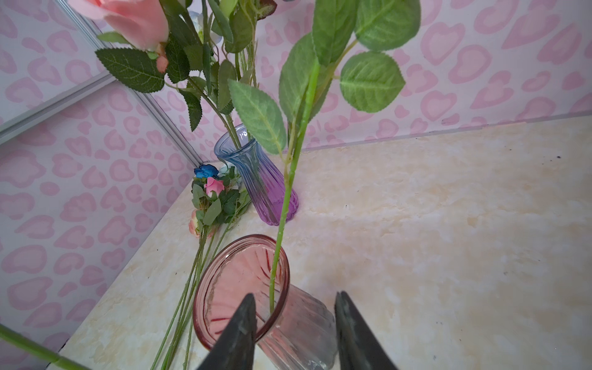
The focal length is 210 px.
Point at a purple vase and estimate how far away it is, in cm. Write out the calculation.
Pixel: (260, 172)
Endpoints: (245, 183), (273, 163)
Size in pixels = sqrt((273 - 245)**2 + (183 - 163)**2) = 34 px
Real size ~ 7.1 cm
Distance = focal length * real size / size in pixels = 210 * 7.1 / 34 = 43.9 cm
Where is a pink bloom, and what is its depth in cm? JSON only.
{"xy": [136, 18], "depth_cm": 15.1}
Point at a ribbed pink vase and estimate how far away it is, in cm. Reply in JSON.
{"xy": [297, 339], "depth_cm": 23.2}
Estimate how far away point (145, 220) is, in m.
0.765
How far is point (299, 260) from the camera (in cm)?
42.7
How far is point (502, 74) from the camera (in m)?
0.430
